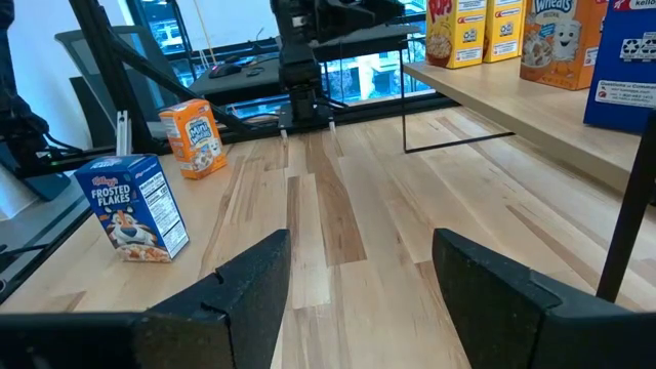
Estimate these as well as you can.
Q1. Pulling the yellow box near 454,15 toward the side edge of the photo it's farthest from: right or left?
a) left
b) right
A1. a

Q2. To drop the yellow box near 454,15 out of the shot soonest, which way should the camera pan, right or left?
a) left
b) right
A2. a

